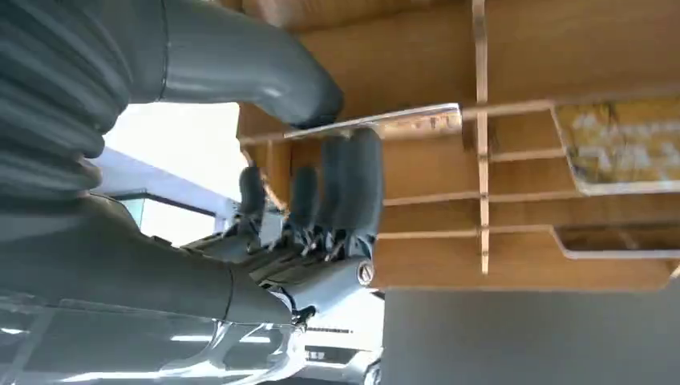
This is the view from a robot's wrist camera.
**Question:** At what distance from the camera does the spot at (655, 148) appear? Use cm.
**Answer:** 9.9 centimetres

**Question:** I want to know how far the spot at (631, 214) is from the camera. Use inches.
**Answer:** 6.3 inches

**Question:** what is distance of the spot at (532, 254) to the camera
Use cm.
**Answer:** 21.9 centimetres

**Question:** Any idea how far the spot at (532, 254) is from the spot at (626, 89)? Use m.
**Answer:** 0.133 metres

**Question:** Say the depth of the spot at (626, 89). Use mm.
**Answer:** 111 millimetres

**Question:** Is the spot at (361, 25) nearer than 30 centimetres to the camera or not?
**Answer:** yes

